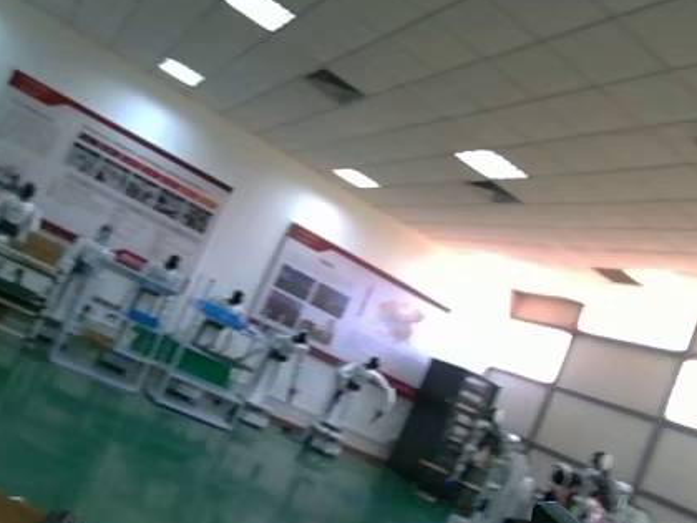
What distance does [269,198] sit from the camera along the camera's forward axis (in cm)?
819.3

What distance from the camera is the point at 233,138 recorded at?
7.993m

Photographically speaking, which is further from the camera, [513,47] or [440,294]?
[440,294]

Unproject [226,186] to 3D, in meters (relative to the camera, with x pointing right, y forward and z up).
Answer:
(-1.505, 7.907, 0.918)

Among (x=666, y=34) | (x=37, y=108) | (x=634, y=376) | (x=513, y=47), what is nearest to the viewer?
(x=666, y=34)

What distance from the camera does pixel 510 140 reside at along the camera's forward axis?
5581 millimetres

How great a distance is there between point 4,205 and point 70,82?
1.687 metres

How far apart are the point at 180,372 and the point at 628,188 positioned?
4.454m

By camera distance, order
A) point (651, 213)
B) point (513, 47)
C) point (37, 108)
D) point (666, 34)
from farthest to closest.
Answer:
point (37, 108), point (651, 213), point (513, 47), point (666, 34)

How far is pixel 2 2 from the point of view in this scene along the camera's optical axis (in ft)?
22.185

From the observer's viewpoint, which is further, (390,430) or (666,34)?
(390,430)

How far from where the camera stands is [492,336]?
943.1 centimetres

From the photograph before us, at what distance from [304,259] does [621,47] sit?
5.047 meters

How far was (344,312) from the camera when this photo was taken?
27.860 feet

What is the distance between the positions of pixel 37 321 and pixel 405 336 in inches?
184.48

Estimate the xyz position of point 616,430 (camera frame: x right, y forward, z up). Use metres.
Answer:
(3.171, 8.106, -2.016)

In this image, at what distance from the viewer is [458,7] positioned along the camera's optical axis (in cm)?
415.3

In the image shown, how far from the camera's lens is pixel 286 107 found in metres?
6.809

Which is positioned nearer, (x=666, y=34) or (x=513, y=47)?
(x=666, y=34)

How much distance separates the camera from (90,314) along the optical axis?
6.640 m

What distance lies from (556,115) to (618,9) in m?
1.322

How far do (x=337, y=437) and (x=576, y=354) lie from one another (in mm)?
3358

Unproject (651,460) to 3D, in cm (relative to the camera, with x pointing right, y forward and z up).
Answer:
(339.4, 770.6, -224.5)
